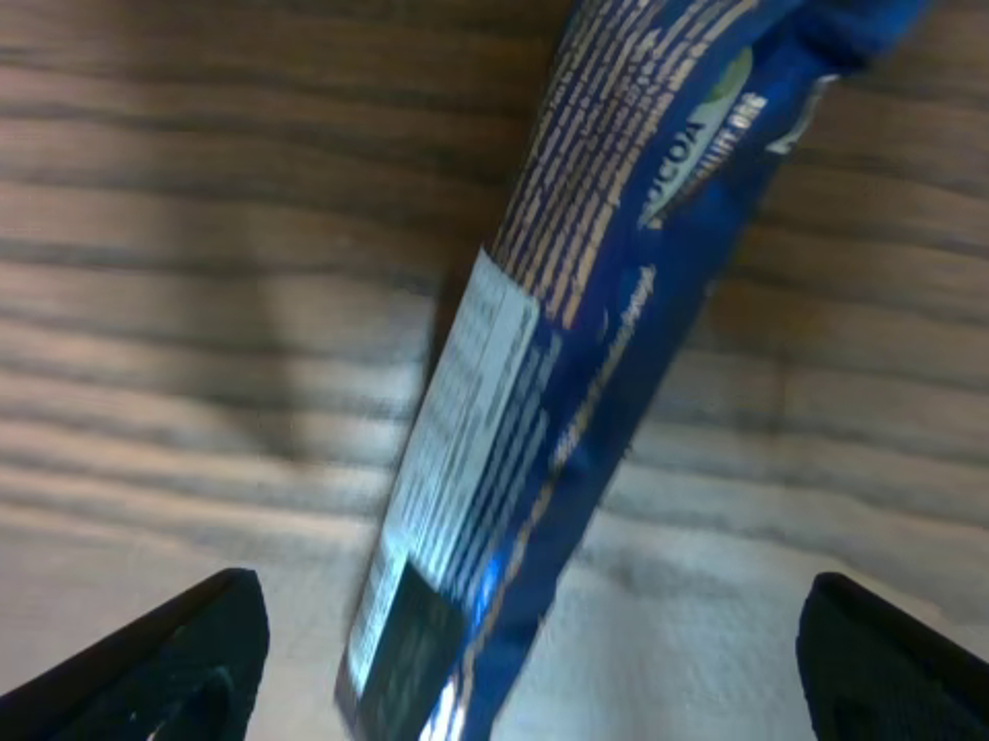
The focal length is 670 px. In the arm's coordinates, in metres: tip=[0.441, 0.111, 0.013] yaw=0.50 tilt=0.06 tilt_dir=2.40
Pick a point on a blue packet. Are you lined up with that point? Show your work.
Blue packet: at (689, 79)
Going straight down, the gripper lands at: (520, 608)
Offset right in the image ~ 0.015 m
Offset up in the image ~ 0.069 m
Image right, in the arm's axes = (cos(yaw), sin(yaw)) = (cos(0.50), sin(0.50)) = (0.878, 0.479)
Image up, in the arm's axes = (-sin(yaw), cos(yaw)) = (-0.479, 0.878)
Move = offset right * image right + offset up * image up = 0.015 * (0.878, 0.479) + 0.069 * (-0.479, 0.878) = (-0.020, 0.068) m
Goal = tip + move = (0.441, 0.111) + (-0.020, 0.068) = (0.421, 0.179) m
Distance to move = sqrt((-0.020)**2 + 0.068**2) = 0.071 m
Lined up (within 0.02 m)? 0.071 >= 0.02, so no
